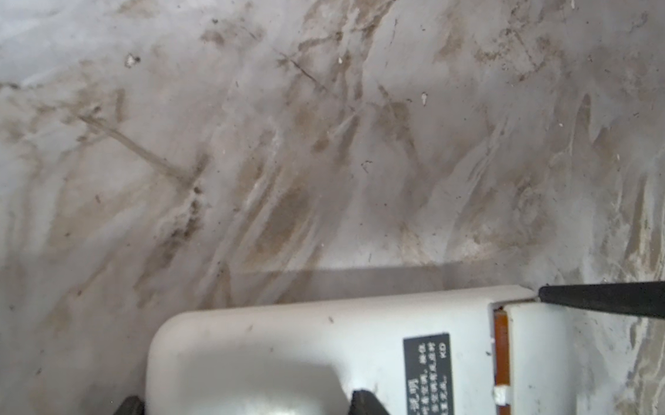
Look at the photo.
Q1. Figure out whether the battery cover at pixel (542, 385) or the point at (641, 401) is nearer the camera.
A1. the battery cover at pixel (542, 385)

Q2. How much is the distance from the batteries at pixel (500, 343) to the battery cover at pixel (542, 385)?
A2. approximately 2.0 centimeters

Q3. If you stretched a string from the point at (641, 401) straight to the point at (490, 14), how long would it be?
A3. approximately 16.7 centimeters

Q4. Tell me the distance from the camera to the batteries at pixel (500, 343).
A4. approximately 13.3 centimeters

